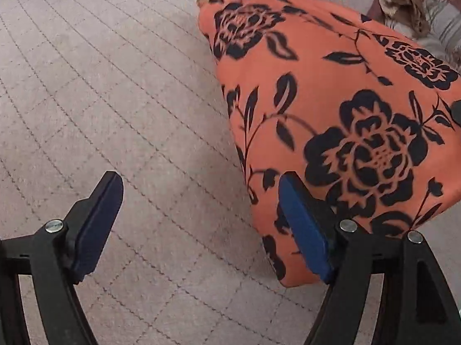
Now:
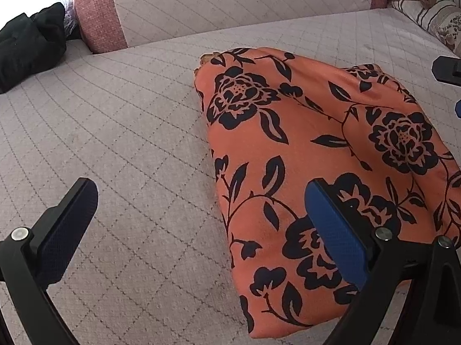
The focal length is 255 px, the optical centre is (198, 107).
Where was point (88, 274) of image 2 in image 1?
[65, 201]
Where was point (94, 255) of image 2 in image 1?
[75, 178]
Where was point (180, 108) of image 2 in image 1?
[188, 37]
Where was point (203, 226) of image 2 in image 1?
[209, 161]
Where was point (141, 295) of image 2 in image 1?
[134, 234]
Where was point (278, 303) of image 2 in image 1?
hidden
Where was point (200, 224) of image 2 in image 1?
[206, 158]
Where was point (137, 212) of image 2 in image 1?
[134, 133]
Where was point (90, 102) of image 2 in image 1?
[85, 7]
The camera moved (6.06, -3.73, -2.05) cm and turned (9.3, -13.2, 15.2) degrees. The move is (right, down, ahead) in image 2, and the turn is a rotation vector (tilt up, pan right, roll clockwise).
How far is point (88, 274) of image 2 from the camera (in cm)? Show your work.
In image 1: (65, 201)
Lens distortion: too large to triangulate
Depth: about 16.5 cm
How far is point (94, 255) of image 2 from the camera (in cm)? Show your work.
In image 1: (75, 178)
Lens distortion: too large to triangulate
Depth: about 17.9 cm
